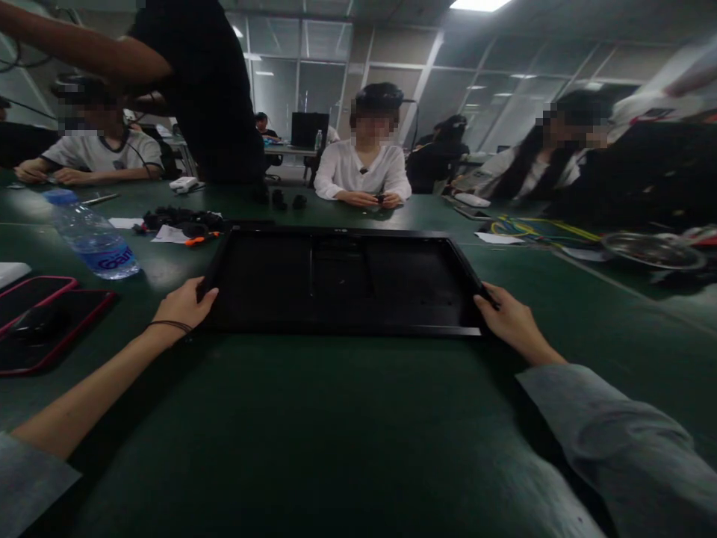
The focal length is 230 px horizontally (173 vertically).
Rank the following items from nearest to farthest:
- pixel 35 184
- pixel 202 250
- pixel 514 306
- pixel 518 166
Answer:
pixel 514 306, pixel 202 250, pixel 35 184, pixel 518 166

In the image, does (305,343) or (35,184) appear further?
(35,184)

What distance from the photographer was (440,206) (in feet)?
3.684

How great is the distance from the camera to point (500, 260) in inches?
29.53

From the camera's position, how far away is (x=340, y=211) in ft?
3.022

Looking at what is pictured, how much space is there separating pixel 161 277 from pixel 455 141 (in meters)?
2.973

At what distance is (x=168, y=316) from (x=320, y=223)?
0.618 meters

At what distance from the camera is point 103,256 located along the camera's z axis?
0.310 meters

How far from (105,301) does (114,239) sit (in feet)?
0.476

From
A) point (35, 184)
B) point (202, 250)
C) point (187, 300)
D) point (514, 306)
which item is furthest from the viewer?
point (35, 184)

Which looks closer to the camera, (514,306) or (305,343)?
(305,343)

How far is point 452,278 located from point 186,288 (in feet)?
1.533

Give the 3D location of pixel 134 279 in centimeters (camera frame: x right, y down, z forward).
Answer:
(-43.5, 2.7, 36.5)

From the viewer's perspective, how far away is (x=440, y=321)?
395 mm

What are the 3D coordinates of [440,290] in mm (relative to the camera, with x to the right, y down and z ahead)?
(139, 50, 463)

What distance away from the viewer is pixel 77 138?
91.2 cm

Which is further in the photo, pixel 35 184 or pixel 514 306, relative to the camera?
pixel 35 184

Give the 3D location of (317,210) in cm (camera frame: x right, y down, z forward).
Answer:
(-16.5, -30.4, 89.0)

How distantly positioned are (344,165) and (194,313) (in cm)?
116.7

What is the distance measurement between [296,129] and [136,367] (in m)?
3.582

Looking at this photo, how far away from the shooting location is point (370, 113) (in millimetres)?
1004

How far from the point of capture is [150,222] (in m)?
0.526

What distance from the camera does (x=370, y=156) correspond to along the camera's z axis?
1.160 metres
